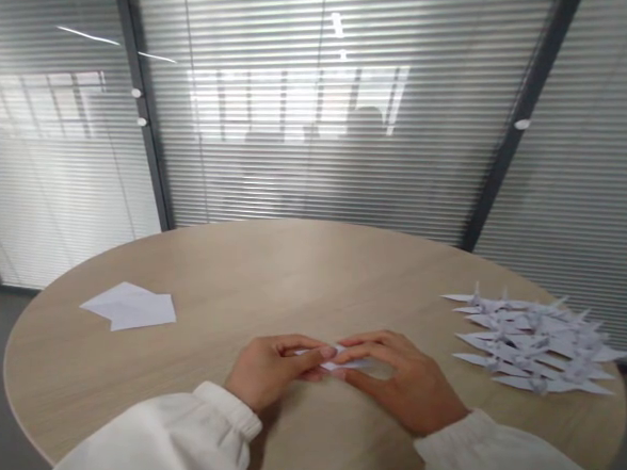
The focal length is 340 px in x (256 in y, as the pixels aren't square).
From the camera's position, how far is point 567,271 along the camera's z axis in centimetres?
120.7

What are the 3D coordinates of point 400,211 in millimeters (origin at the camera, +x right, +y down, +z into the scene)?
(396, -139, 1689)

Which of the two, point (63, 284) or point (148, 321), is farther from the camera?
point (63, 284)

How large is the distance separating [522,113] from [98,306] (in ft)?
3.921

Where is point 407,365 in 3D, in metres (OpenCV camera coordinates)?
(0.079, 0.148, 0.294)

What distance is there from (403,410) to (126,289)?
46.5 centimetres

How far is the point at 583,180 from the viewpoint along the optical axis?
3.634ft

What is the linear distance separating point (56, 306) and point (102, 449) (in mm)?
345

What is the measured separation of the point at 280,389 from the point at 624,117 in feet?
4.237

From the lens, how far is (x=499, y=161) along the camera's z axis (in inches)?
43.40

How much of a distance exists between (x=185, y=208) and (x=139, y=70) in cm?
58.6

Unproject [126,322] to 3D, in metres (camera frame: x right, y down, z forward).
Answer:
(-0.263, 0.164, 0.436)

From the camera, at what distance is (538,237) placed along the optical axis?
1.165m

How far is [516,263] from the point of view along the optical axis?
119.0 centimetres

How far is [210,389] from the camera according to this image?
26.7 cm

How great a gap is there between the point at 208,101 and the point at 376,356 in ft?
27.229

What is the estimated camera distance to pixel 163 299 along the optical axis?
1.661 feet

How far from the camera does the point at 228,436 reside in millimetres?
229

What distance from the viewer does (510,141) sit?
1.085 m
